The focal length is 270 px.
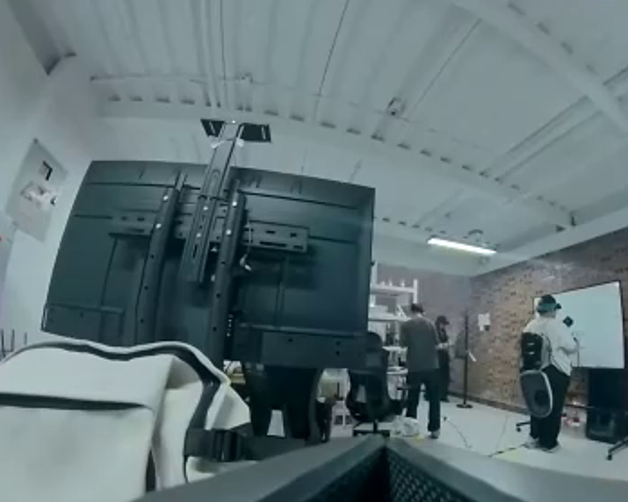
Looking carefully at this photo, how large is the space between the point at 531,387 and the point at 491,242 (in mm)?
3082

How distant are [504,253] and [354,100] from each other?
375.7 centimetres

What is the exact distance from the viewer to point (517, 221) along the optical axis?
3.399 m

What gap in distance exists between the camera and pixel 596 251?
2358mm

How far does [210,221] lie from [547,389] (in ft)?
9.377

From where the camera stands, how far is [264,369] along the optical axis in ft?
5.414

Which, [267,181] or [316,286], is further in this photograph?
[267,181]

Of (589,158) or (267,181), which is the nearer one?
(267,181)

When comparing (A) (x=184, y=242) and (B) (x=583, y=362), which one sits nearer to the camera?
(A) (x=184, y=242)

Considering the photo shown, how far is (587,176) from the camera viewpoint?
2.114 m

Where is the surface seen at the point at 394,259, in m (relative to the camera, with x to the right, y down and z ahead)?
(1.297, 0.113, 4.336)

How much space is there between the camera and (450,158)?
2.570m

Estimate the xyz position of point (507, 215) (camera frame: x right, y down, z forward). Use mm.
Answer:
(2747, -614, 3344)

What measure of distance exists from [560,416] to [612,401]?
0.687m

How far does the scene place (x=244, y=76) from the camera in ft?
6.839

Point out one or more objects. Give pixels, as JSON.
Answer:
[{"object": "bag", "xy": [56, 455]}]

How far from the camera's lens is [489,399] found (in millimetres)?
3568

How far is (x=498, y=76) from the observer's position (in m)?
1.579
